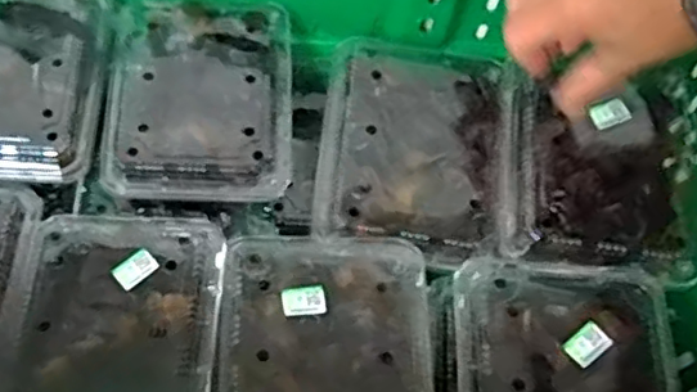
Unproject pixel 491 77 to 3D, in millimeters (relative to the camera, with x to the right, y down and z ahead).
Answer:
(104, -87, 603)

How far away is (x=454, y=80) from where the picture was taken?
0.599 meters

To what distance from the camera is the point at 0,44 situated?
1.852 feet

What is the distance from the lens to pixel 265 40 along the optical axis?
613mm

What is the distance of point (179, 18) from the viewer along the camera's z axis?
1.985ft

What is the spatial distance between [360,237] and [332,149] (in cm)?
7.4

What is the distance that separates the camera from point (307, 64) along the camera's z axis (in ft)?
2.132

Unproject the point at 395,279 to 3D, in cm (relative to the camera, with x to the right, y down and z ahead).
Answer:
(2.9, 5.7, 51.8)

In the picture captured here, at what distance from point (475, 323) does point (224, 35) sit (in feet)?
0.993

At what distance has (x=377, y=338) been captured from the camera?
1.630ft

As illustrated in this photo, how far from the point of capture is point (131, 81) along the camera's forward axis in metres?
0.541

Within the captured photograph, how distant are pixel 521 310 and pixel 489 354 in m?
0.040

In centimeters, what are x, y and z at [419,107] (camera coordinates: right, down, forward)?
(4.8, -6.3, 57.4)

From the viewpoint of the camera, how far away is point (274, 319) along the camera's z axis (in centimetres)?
48.6

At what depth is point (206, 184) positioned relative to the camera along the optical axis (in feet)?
1.753

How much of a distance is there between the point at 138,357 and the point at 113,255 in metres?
0.082
